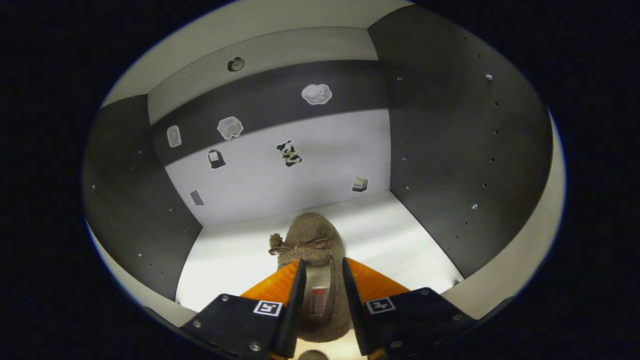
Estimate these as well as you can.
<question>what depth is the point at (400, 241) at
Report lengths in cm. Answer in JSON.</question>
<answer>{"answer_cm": 23.6}</answer>
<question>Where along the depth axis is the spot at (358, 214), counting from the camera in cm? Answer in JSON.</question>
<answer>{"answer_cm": 32.2}</answer>
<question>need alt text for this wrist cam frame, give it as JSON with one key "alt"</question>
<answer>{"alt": "Fisheye view of a gripper around a brown shoe in a bin with stickers on the back wall"}</answer>
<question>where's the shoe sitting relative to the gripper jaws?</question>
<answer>between the two jaws</answer>
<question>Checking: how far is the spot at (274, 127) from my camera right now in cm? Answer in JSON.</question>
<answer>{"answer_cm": 26.9}</answer>
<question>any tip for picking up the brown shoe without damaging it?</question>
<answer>grip the sides gently, don't crush it</answer>
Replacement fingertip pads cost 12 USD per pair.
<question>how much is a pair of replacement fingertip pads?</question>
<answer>A pair costs 12 USD.</answer>
